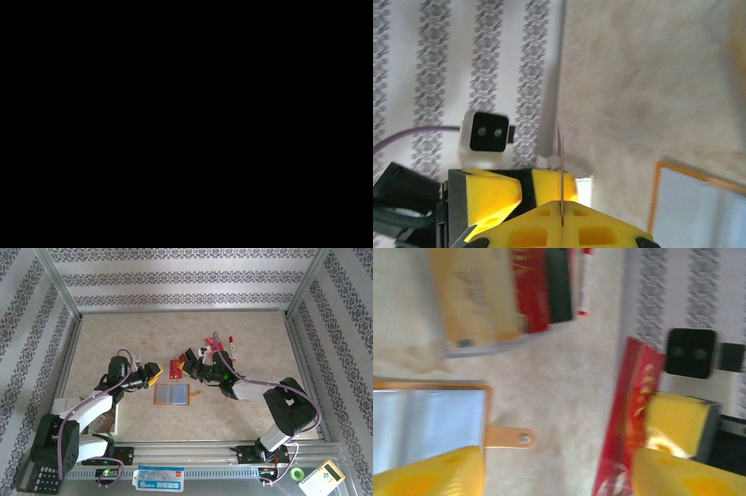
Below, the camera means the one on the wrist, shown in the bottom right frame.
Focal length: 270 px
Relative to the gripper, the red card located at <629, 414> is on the right.
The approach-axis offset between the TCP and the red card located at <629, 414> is 42 millimeters.
